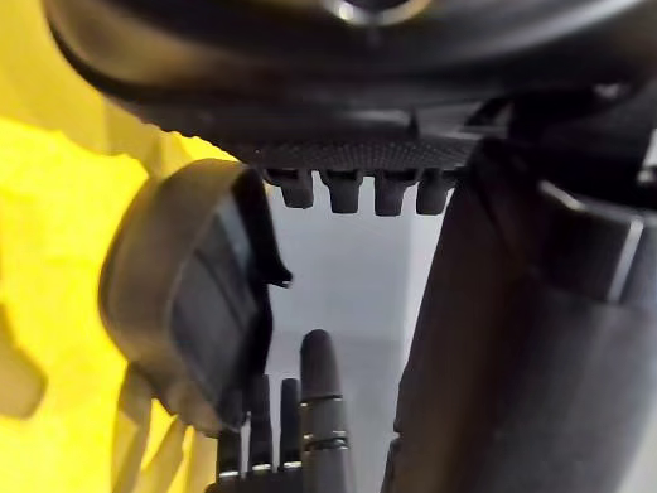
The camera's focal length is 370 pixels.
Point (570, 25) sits 42 mm from the camera.
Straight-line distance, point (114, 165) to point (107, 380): 97 mm.
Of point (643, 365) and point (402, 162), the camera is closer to point (643, 365).
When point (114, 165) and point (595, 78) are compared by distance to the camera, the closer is point (595, 78).
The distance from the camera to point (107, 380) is 179 mm.
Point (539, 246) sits 45 mm from the camera.
